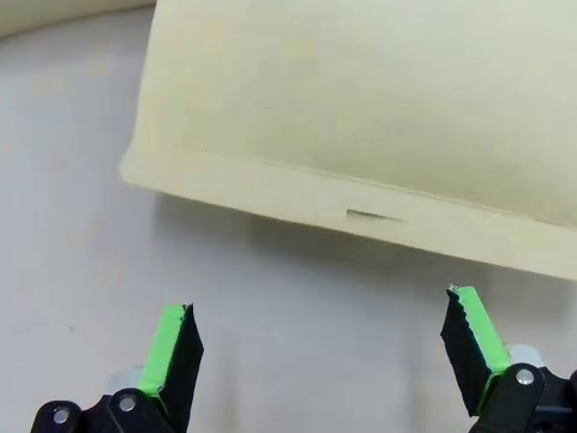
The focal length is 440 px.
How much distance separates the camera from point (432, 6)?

It's about 171 mm away.

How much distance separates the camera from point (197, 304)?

It's about 226 mm away.

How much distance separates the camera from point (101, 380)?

It's about 217 mm away.

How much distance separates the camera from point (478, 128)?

It's about 162 mm away.

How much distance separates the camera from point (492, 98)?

It's about 162 mm away.

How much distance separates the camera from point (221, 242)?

It's about 233 mm away.

